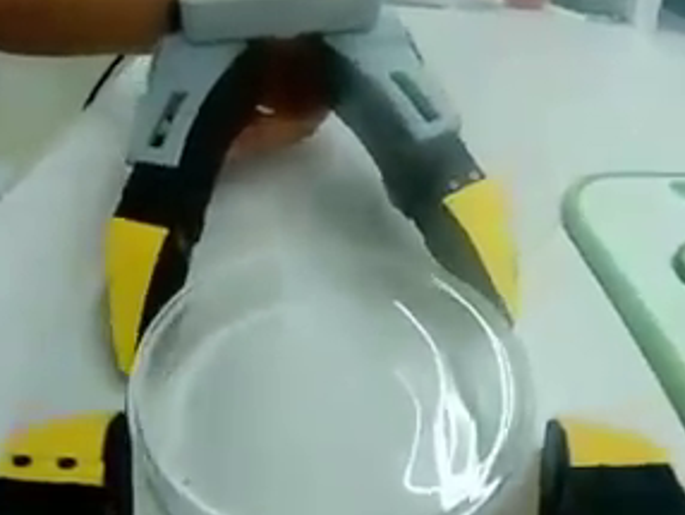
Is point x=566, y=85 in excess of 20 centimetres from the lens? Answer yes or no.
Yes.
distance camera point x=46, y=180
23.2 centimetres.
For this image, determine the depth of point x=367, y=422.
13.4 centimetres.
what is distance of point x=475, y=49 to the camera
46.0 centimetres.
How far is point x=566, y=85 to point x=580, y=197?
21.3 centimetres.
